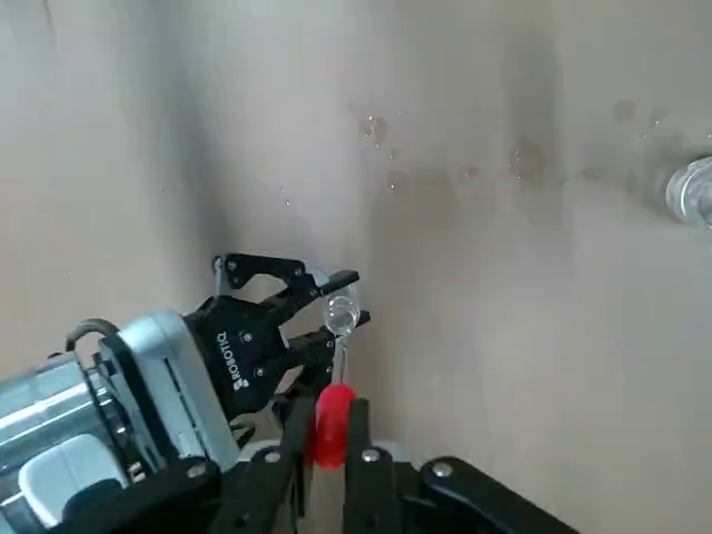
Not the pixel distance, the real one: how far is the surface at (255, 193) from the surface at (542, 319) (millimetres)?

329 mm

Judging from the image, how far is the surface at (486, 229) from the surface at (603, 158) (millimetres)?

The distance is about 111 mm.

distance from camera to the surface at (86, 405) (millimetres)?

Estimated at 214 mm.

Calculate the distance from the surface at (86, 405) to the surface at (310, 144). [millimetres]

roughly 319 mm

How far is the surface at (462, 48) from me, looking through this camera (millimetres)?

Looks like 373 mm.

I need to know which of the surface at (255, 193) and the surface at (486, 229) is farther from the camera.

Probably the surface at (255, 193).

